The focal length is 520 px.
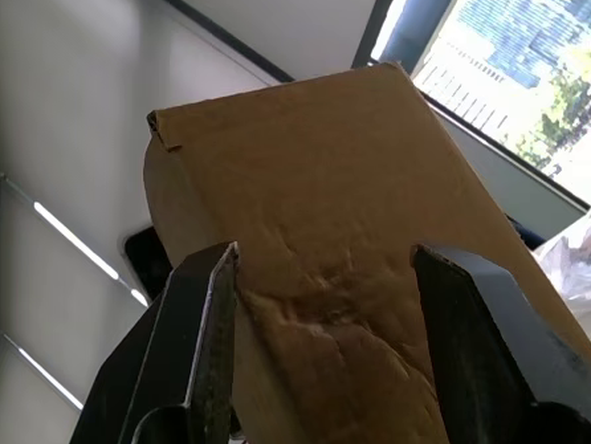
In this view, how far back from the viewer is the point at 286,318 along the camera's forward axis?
0.100 meters

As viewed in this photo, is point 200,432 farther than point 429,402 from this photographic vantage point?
No

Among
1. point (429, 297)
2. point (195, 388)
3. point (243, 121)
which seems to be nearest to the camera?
point (195, 388)

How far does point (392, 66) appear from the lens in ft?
0.509

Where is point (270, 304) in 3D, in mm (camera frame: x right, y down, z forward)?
(-5, 16, 102)

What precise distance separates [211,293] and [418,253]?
0.133ft

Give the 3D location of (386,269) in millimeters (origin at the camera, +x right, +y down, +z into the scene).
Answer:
(20, 11, 116)

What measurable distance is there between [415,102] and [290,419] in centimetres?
9.2

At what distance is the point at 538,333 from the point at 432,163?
7.1 centimetres

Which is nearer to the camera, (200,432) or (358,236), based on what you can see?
(200,432)

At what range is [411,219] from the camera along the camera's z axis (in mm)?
126

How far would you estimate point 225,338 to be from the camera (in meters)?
0.084

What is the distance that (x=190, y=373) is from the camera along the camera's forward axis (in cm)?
6.2

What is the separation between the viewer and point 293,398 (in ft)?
0.310

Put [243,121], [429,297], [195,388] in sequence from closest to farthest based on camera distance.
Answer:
[195,388] < [429,297] < [243,121]

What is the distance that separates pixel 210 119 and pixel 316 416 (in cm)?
7.0

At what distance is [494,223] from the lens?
12.9cm

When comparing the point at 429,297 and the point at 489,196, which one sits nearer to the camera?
the point at 429,297

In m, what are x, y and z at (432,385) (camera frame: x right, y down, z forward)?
(0.027, 0.032, 0.101)

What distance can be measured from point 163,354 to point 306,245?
0.166 feet

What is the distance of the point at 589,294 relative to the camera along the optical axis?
512mm

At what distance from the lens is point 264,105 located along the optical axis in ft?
0.416
